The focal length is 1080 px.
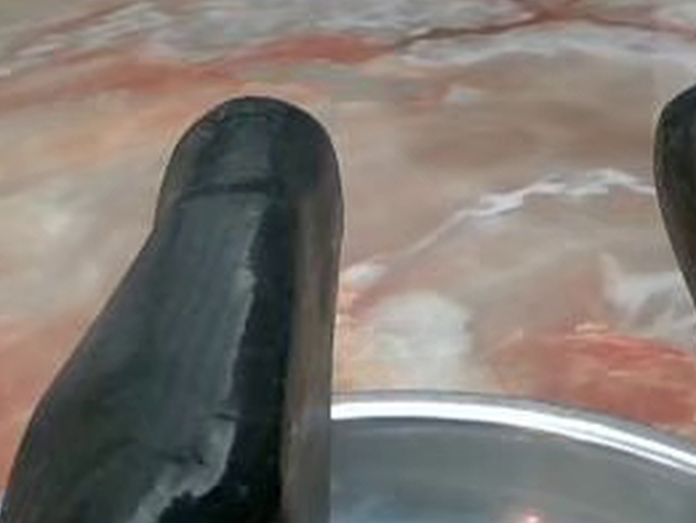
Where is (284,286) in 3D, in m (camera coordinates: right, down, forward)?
(-0.004, 0.002, 0.068)

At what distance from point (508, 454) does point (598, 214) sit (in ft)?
0.50

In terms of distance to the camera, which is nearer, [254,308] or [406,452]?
[254,308]

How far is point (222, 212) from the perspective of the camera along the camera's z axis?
0.07 metres

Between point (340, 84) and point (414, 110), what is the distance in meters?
0.05

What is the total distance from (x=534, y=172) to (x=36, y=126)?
20.5 centimetres

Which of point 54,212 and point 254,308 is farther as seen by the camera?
point 54,212

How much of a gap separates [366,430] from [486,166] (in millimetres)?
185

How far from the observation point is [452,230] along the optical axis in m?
0.33

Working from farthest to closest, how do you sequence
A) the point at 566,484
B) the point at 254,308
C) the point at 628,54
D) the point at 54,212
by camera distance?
the point at 628,54 > the point at 54,212 > the point at 566,484 > the point at 254,308

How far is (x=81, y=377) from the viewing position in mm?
65

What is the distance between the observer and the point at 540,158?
0.37 m

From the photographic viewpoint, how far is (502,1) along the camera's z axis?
1.802 ft

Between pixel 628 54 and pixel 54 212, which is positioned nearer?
pixel 54 212

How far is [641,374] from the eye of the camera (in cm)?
26.1

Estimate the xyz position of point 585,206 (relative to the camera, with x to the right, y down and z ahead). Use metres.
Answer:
(0.075, -0.017, 0.339)

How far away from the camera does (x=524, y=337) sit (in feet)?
0.91

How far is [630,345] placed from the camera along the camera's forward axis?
10.72 inches

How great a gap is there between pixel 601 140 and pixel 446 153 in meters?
0.06

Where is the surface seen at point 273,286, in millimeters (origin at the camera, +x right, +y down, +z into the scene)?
(-5, 2, 67)

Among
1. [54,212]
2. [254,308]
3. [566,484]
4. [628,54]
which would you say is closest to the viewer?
[254,308]

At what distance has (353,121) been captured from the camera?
416 mm

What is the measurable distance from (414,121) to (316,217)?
13.32 inches
